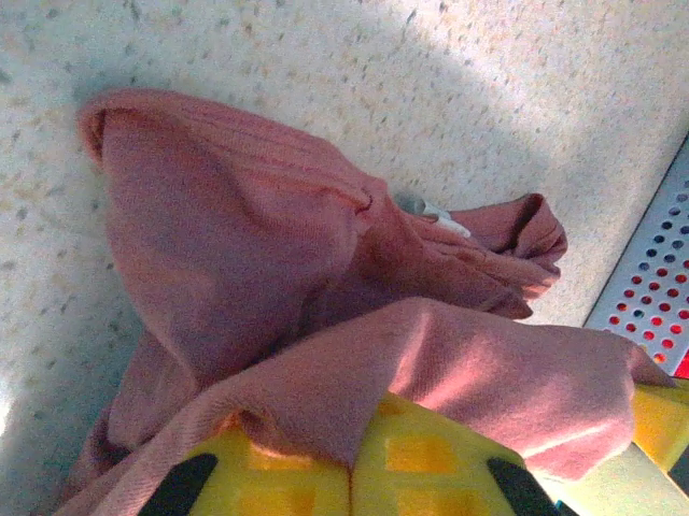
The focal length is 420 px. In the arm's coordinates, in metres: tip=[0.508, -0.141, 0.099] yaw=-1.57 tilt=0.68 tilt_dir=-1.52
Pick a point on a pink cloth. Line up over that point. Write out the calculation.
Pink cloth: pixel (293, 298)
Spot straight below the gripper: (265, 331)
Error right in the picture: about 0.012 m
Error up in the picture: about 0.005 m
Picture right, in the arm's axes = (cos(yaw), sin(yaw)) = (cos(-1.57), sin(-1.57)) = (0.001, -1.000)
Picture up, in the arm's axes = (-sin(yaw), cos(yaw)) = (1.000, 0.001)
Move = error right * picture right + error up * picture up = 0.012 * (0.001, -1.000) + 0.005 * (1.000, 0.001) = (0.005, -0.012) m
Goal = tip + move = (0.508, -0.141) + (0.005, -0.012) = (0.513, -0.153) m
Distance to move = sqrt(0.005^2 + (-0.012)^2) = 0.013 m
Lined up before moving (within 0.02 m)? 0.013 < 0.02, so yes
